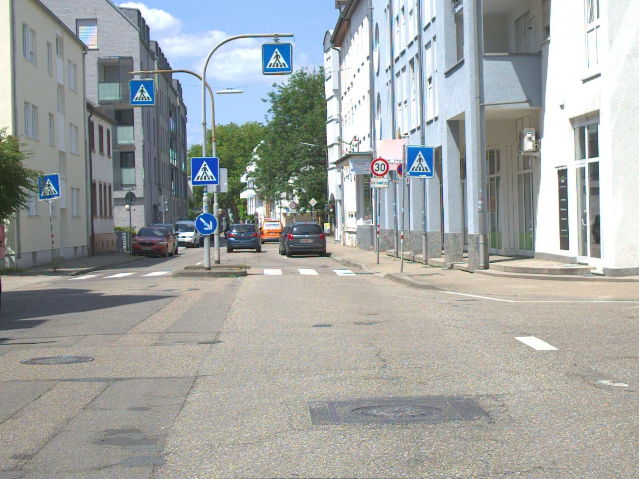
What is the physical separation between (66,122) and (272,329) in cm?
3804

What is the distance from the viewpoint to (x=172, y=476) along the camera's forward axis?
8.13 meters

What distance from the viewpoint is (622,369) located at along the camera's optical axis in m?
12.7

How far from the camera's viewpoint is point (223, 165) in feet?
121

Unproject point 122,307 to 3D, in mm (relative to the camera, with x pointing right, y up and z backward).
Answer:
(-3378, -1156, -23476)

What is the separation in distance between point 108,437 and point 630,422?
12.1ft

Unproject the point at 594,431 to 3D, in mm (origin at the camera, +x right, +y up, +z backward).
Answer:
(1857, -1289, -9262)

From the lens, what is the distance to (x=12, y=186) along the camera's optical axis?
136 ft

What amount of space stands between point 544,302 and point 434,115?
19.3m

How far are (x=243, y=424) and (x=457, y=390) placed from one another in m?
2.34

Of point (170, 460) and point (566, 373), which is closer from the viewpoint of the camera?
point (170, 460)

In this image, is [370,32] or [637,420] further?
[370,32]

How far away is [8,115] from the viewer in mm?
45387

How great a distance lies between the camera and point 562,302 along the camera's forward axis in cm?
2209

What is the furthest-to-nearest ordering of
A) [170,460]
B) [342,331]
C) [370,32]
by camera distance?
1. [370,32]
2. [342,331]
3. [170,460]

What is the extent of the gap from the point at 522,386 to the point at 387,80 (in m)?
45.1

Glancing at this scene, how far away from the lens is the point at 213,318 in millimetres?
20034

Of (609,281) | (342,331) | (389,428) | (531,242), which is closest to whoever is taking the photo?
(389,428)

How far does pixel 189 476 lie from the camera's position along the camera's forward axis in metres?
8.06

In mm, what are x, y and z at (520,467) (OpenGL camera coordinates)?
(1190, -1347, -8135)

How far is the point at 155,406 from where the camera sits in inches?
437

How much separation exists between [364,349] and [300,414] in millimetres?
4729

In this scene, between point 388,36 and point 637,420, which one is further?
point 388,36
